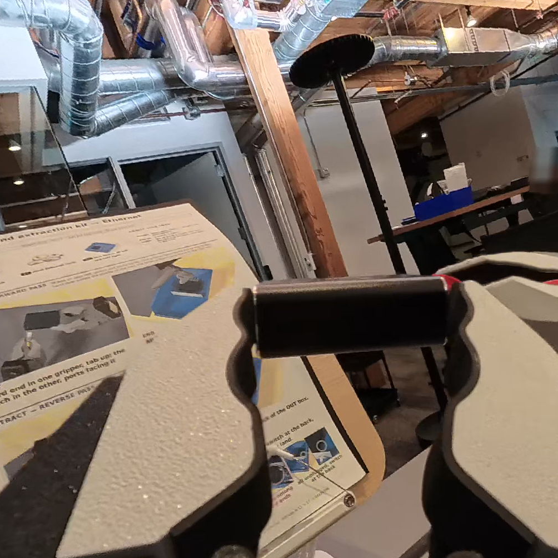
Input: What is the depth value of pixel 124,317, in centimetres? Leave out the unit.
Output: 47.4
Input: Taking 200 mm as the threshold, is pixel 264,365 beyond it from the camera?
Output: yes
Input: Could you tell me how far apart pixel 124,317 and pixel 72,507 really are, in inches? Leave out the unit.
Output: 16.6
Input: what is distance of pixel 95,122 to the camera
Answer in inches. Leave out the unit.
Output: 133.7
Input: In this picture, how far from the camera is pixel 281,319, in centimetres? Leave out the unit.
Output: 12.9
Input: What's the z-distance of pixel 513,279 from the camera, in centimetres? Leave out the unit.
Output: 14.4
